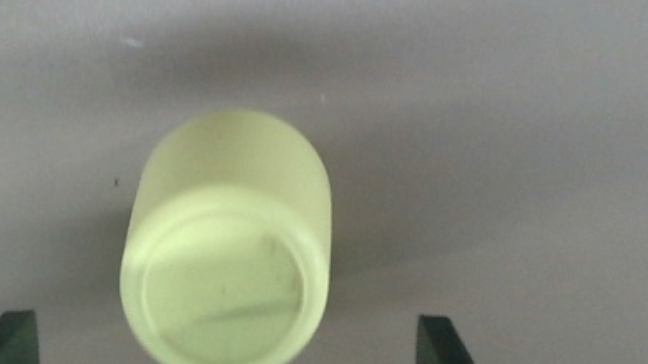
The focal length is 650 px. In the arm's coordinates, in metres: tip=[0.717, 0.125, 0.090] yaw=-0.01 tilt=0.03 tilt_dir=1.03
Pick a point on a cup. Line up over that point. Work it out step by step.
Cup: pixel (230, 268)
Where the gripper would land: (235, 314)
Offset right in the image ~ -0.001 m
Offset up in the image ~ 0.013 m
Image right, in the arm's axes = (cos(yaw), sin(yaw)) = (cos(-0.01), sin(-0.01)) = (1.000, -0.010)
Image up, in the arm's axes = (-sin(yaw), cos(yaw)) = (0.010, 1.000)
Move = offset right * image right + offset up * image up = -0.001 * (1.000, -0.010) + 0.013 * (0.010, 1.000) = (-0.001, 0.013) m
Goal = tip + move = (0.717, 0.125) + (-0.001, 0.013) = (0.716, 0.138) m
Length of the move = sqrt((-0.001)**2 + 0.013**2) = 0.013 m
Lined up already (within 0.02 m)? 0.013 < 0.02, so yes
